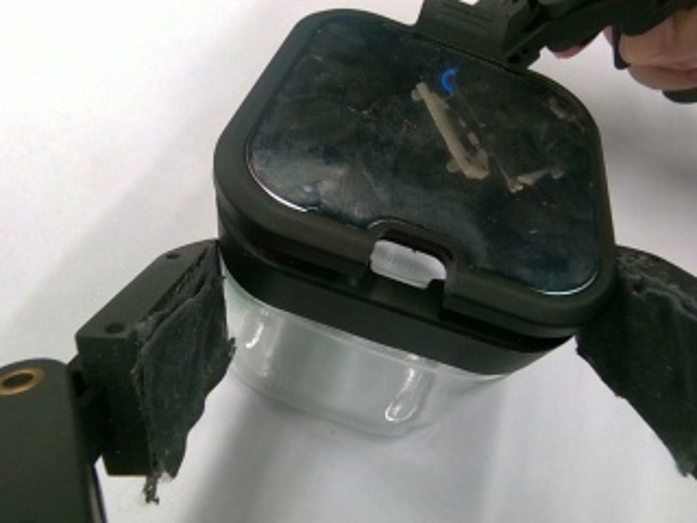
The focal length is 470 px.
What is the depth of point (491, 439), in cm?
15.5
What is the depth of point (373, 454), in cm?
14.5
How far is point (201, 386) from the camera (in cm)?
8.4
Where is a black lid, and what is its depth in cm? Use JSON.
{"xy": [397, 142], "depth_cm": 8.5}
